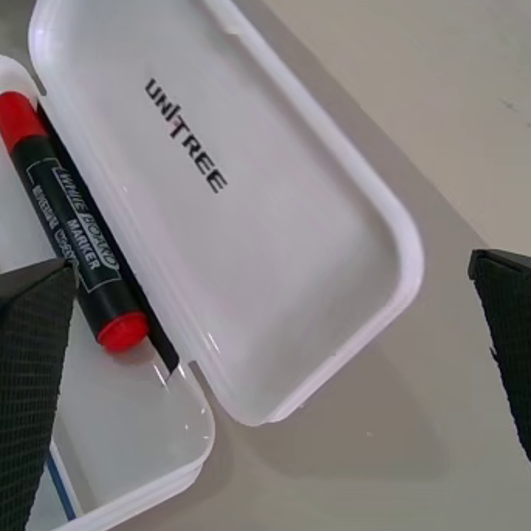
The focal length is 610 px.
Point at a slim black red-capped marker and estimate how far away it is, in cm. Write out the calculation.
Pixel: (115, 316)
Endpoints: (45, 231), (89, 209)
Size in the image = sqrt((89 - 45)^2 + (231 - 209)^2) = 49 px
True size: about 1.7 cm
Distance = focal length * true size / size in the image = 610 * 1.7 / 49 = 21.2 cm
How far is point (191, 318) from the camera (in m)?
0.200
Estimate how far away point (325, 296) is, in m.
0.159
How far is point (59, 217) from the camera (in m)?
0.214
